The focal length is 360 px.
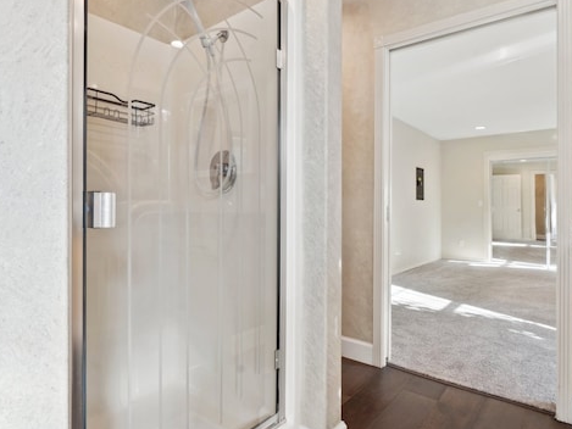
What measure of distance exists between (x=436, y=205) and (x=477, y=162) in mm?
1163

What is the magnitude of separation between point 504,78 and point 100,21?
169 inches

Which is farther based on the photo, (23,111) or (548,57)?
(548,57)

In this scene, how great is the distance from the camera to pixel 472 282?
16.6 feet

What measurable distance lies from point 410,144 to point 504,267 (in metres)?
2.75

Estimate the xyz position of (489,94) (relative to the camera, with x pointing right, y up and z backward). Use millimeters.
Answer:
(2631, 1553, -4504)

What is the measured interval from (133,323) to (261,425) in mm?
675

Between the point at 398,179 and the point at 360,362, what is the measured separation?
4184 millimetres

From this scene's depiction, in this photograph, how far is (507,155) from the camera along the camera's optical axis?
671cm

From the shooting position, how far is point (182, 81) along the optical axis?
4.18 ft

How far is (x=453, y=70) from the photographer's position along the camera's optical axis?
3.69 m

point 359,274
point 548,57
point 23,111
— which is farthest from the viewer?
point 548,57

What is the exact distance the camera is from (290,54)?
1.51 metres

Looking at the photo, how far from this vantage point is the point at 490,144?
22.7 feet

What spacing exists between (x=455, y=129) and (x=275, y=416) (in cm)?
643

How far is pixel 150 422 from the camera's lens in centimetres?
129

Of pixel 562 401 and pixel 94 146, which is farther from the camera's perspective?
pixel 562 401

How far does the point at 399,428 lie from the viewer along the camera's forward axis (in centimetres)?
173

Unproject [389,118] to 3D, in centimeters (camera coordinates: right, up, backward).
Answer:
(70, 64, -237)

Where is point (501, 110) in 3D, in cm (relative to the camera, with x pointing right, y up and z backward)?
(322, 156, -521)

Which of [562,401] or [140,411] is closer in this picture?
[140,411]

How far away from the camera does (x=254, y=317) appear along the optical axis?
1509 mm

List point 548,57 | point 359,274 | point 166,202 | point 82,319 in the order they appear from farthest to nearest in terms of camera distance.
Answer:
point 548,57
point 359,274
point 166,202
point 82,319
